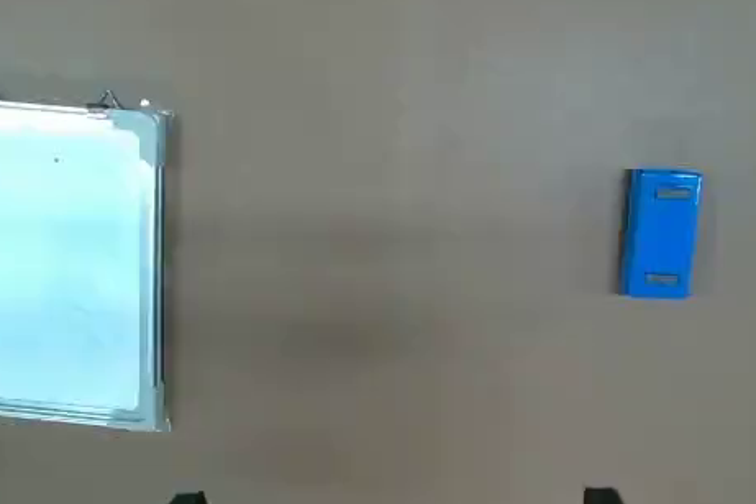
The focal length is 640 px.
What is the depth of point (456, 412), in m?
0.597
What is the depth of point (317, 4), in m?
0.541
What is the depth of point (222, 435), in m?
0.610
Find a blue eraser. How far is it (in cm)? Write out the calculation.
Position in the image: (666, 194)
Edge pixels: (654, 298), (668, 169)
Span in the image = sqrt((668 - 654)^2 + (298 - 169)^2) = 130 px
Physical span ≈ 10.9 cm
Depth = focal length * physical span / span in the image = 640 * 10.9 / 130 = 53.7 cm
